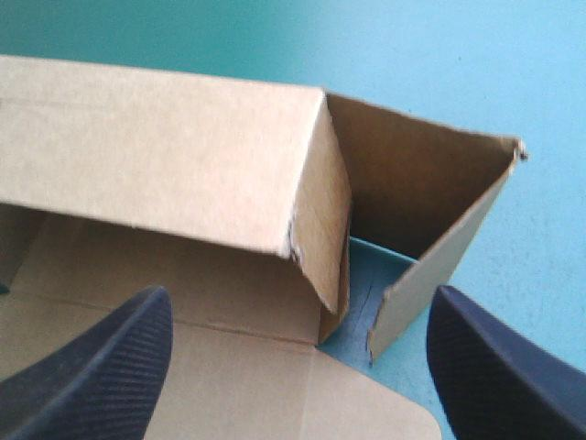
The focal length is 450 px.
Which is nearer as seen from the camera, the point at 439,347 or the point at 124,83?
the point at 439,347

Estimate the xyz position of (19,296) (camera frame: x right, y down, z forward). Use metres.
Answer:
(-0.235, 0.084, 0.393)

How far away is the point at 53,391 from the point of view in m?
0.072

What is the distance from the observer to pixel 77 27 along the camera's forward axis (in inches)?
21.82

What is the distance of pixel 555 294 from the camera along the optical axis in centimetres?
36.5

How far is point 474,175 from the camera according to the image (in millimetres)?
253

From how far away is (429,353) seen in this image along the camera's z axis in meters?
0.120

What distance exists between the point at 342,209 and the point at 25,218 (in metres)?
0.296

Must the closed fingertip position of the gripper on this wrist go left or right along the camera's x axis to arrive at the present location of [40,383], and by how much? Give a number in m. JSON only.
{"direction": "left", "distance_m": 0.042}

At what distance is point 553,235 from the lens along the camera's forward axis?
38.9cm

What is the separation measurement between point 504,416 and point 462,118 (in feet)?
1.354

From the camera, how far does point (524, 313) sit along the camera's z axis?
1.177 ft

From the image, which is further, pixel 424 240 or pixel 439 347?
pixel 424 240

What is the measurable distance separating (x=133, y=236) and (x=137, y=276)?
0.039m

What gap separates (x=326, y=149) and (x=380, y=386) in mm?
192

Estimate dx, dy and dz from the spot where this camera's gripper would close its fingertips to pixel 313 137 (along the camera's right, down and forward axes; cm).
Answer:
(1.0, -6.4, 11.3)

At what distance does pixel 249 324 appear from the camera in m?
0.369

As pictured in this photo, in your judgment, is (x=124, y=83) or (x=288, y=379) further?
(x=288, y=379)

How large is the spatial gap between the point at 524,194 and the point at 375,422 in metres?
0.235

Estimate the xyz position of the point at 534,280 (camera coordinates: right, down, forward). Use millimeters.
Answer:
(197, 66, 371)

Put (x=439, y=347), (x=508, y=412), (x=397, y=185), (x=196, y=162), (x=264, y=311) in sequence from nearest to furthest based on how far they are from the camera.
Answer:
(x=508, y=412) → (x=439, y=347) → (x=196, y=162) → (x=397, y=185) → (x=264, y=311)

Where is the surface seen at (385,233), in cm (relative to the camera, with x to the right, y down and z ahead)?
(7.5, 2.8, 36.7)

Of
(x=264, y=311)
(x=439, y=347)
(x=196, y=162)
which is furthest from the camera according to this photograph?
(x=264, y=311)

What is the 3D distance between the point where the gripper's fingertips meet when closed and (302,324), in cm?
25.3

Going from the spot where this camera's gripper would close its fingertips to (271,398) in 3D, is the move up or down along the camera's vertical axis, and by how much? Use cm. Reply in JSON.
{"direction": "down", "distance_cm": 11.8}

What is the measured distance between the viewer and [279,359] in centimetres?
35.5

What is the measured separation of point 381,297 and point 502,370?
29.7 centimetres
